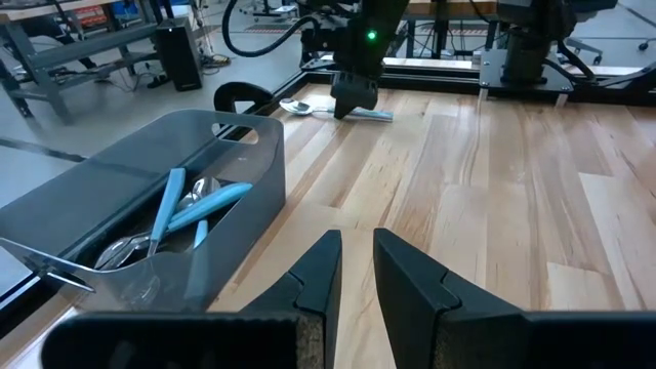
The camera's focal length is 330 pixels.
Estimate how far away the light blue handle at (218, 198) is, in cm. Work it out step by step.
Physical span ~ 8.3 cm
Edge pixels: (168, 226), (247, 183)
Apparent span = sqrt((247 - 168)**2 + (226 - 183)**2) = 90 px
Distance = focal length * physical span / apparent span = 330 * 8.3 / 90 = 30.4 cm
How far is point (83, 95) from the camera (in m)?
3.302
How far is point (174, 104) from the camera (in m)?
2.995
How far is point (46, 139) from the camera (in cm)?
256.7
